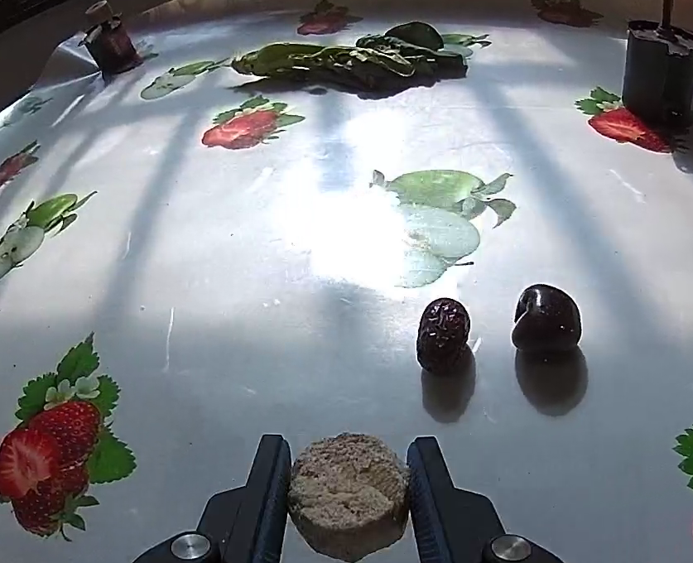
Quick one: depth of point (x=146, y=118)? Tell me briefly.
It's roughly 40.6cm from the lens.
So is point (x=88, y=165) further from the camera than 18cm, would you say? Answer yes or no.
yes
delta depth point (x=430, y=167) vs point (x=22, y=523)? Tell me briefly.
Close to 12.1cm.
